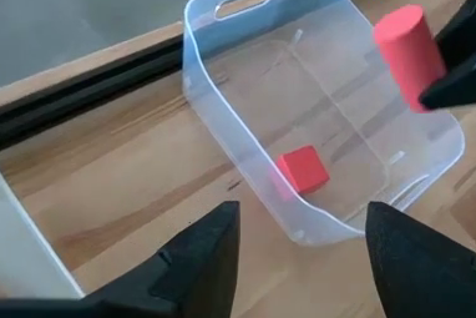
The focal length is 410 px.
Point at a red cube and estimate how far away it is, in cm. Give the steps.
Position in the image: (300, 168)
Opposite edges: (293, 151), (313, 191)
Size in pixels = √((313 - 293)² + (191 - 151)²) = 45 px
Physical size ≈ 3.3 cm
Distance = focal length · physical size / size in pixels = 410 · 3.3 / 45 = 30.1 cm
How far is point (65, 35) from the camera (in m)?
1.33
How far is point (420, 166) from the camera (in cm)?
34.5
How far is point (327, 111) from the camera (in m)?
0.38
